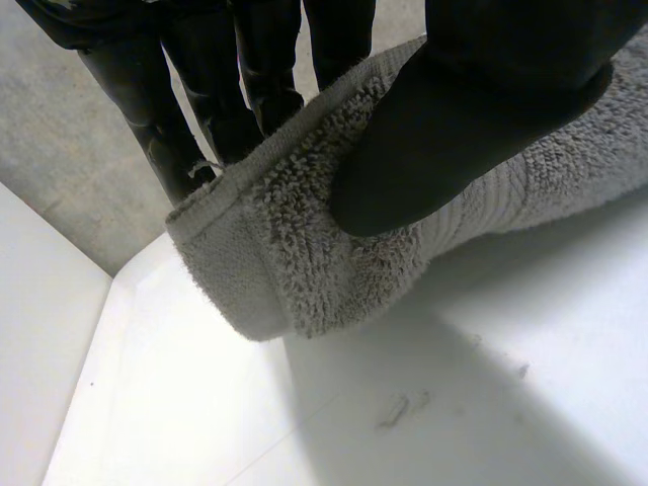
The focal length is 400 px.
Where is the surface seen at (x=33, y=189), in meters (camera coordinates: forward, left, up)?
(0.590, 0.436, 0.085)

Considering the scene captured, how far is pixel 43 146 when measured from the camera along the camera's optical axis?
57.5 cm

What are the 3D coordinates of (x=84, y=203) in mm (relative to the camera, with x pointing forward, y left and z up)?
(619, 377, 68)

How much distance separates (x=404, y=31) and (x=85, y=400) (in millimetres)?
712

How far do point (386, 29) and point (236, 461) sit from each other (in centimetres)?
69.4

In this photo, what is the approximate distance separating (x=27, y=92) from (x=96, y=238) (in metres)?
0.226

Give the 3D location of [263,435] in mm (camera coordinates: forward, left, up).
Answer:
(212, 33, -102)

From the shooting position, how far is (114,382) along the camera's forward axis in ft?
1.179

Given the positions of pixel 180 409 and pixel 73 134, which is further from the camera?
pixel 73 134

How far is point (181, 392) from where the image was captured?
0.287 metres

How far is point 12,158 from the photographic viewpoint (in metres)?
0.569

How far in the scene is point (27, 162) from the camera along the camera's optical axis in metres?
0.576

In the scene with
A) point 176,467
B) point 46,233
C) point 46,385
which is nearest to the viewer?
point 176,467

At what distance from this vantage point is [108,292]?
600mm

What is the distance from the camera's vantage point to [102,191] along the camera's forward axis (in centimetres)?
62.2

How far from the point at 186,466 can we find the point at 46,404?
0.722 ft

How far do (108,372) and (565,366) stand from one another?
390 millimetres

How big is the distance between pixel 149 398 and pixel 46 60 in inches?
20.01

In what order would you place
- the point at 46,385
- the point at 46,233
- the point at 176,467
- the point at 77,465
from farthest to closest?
the point at 46,233, the point at 46,385, the point at 77,465, the point at 176,467

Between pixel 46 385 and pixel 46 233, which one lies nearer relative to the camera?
pixel 46 385

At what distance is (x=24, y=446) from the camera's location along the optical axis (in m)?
0.316

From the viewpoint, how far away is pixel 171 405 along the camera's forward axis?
28.0 cm

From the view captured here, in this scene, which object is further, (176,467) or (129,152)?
(129,152)
